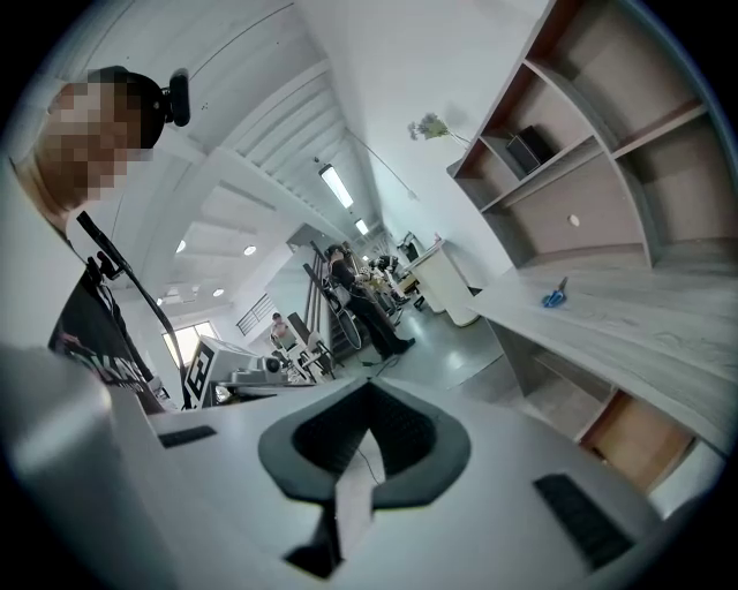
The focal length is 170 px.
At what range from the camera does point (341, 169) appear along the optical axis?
2304mm

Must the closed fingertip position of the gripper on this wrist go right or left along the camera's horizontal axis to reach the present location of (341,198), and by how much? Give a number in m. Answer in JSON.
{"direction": "left", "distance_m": 0.424}

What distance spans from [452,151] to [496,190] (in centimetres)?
31.5

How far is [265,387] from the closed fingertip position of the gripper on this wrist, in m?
0.10

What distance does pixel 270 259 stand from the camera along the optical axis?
3648 millimetres

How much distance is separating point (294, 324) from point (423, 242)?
2531mm

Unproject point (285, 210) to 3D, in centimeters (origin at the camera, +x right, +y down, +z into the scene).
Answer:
(-118.3, -116.7, 217.2)

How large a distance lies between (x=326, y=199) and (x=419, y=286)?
218.4cm

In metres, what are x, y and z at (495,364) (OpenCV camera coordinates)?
(0.679, 0.387, 0.784)

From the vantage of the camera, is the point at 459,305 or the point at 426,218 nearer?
the point at 459,305

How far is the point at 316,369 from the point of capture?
9.436ft

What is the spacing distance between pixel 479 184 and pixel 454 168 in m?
0.13

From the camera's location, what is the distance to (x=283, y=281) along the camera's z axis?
3311 mm

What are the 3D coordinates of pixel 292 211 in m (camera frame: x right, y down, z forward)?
(-1.132, -1.200, 2.291)

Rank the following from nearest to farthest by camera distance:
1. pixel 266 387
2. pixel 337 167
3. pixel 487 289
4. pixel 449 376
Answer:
pixel 266 387 → pixel 487 289 → pixel 449 376 → pixel 337 167

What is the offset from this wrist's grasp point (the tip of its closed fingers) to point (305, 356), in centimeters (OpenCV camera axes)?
(-113.0, 106.4, 275.3)

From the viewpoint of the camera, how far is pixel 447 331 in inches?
61.06

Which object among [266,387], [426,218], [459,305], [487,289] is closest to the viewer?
[266,387]

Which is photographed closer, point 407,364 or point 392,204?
point 407,364

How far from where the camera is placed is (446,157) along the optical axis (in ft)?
2.46

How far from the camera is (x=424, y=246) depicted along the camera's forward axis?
8.285 ft

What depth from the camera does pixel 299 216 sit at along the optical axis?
8.245 feet

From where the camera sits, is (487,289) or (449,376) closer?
(487,289)

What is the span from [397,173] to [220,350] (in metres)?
1.91

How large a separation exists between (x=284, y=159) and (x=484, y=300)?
222.8 centimetres

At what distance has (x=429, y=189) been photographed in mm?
1204

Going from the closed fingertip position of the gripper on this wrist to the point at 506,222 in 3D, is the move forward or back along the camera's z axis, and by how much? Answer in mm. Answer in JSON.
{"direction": "forward", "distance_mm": 501}
